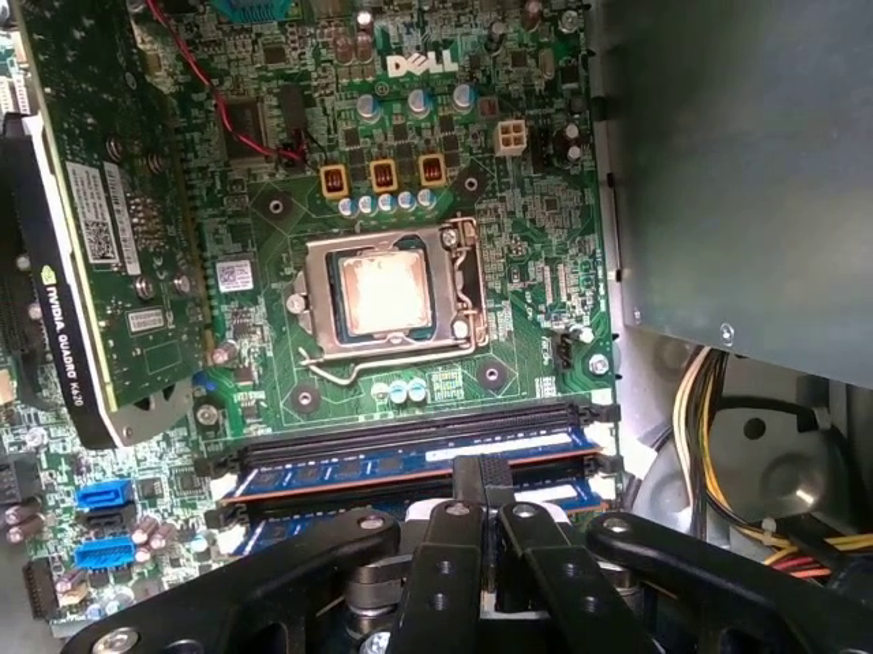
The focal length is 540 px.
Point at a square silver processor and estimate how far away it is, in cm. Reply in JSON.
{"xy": [386, 293], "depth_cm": 20.7}
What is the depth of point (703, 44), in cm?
14.5
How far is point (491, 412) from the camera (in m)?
0.214
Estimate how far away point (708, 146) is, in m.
0.149
